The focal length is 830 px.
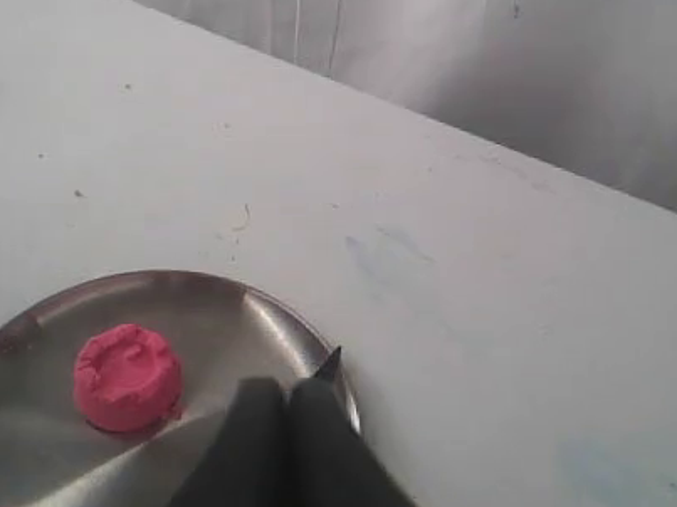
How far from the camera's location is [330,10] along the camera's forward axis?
86.5 cm

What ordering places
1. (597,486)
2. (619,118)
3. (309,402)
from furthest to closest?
(619,118)
(597,486)
(309,402)

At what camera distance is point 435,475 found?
52.0cm

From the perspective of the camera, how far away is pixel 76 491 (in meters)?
0.48

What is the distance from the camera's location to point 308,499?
0.09 metres

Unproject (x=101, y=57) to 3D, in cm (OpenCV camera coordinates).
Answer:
(-23.9, -19.8, 81.7)

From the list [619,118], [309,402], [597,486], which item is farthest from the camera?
[619,118]

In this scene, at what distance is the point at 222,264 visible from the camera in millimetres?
628

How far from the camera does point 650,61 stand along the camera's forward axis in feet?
2.40

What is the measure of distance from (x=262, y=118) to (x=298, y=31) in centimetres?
18.0

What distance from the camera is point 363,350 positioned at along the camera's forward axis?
0.58 metres

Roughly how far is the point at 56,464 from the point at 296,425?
0.43 metres

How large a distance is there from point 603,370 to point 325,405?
1.754 ft

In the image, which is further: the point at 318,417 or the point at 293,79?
the point at 293,79

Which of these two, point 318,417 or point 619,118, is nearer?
point 318,417

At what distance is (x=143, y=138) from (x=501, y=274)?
1.089 feet

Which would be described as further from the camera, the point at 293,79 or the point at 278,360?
the point at 293,79

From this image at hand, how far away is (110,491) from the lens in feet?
1.59

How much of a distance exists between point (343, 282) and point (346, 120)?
0.21 meters

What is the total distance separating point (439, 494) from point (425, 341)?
4.63 inches

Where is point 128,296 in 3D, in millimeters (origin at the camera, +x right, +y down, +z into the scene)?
(-150, 31, 583)

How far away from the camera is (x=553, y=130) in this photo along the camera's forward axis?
81.9 centimetres

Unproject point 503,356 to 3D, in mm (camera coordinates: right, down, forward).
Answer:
(114, 72, 594)
